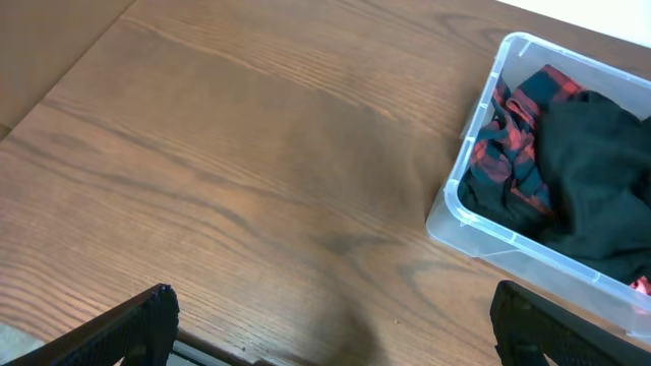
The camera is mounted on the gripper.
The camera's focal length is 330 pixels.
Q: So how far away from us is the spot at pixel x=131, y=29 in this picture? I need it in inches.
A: 22.1 inches
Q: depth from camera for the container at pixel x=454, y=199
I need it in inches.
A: 12.6 inches
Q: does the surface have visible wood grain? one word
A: Yes
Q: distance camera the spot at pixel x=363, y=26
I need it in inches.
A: 23.1 inches
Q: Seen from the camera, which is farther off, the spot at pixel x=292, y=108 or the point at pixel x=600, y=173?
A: The spot at pixel x=292, y=108
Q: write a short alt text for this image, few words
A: Clear bin of dark and plaid fabric on a wooden surface
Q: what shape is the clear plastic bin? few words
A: rectangular with rounded corners
